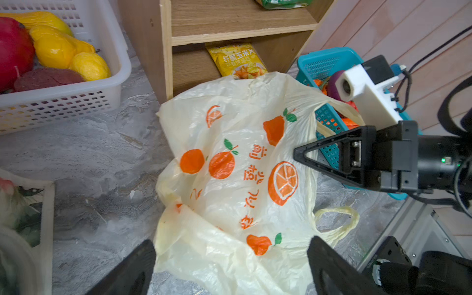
Q1. Which side of the gripper jaws is the white basket at pixel (x=46, y=109) on in the image, right or left?
A1. left

Q2. Does the white basket at pixel (x=46, y=109) have to move farther from or closer to the camera to get to the yellow packet?
A2. farther

Q3. Which way across the photo must the yellow packet be dragged so that it reaches the white basket at pixel (x=46, y=109)? Answer right or left.
A3. left

Q4. vertically in the picture, does the white basket at pixel (x=46, y=109) go down or up to reach the yellow packet?
A4. up

